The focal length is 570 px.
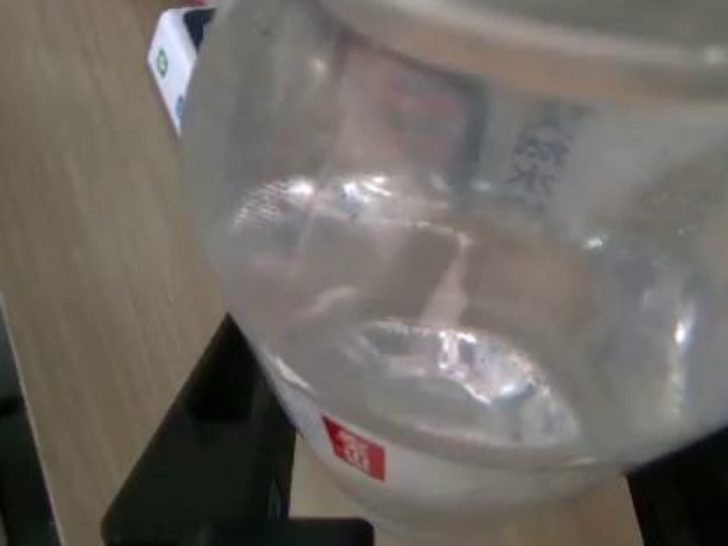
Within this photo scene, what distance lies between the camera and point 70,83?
1.437 feet

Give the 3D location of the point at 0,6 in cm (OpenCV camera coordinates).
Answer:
(-27.4, -20.2, 44.3)

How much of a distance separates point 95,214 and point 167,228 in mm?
47

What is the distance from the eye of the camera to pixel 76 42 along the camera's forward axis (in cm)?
45.7

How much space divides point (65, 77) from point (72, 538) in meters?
0.323

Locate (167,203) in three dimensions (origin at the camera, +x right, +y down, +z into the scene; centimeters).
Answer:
(-14.3, -5.1, 42.6)

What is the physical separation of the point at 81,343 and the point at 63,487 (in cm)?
8.4

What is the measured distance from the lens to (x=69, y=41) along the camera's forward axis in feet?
1.495

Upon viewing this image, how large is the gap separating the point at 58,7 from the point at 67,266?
0.766 feet

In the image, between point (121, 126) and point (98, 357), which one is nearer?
point (98, 357)

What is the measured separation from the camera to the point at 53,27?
0.455m

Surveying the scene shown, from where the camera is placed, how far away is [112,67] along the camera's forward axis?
1.513 ft

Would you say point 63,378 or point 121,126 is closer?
point 63,378

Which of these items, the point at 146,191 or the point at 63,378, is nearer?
the point at 63,378

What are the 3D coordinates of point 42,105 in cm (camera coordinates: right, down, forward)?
(-23.0, -12.0, 42.0)

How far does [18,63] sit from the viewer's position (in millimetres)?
427

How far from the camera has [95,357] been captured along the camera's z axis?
1.169 ft

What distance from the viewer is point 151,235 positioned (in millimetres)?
409

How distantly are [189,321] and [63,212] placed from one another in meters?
0.111

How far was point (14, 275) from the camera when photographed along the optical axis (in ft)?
1.177

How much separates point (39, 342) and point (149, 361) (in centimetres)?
6.3
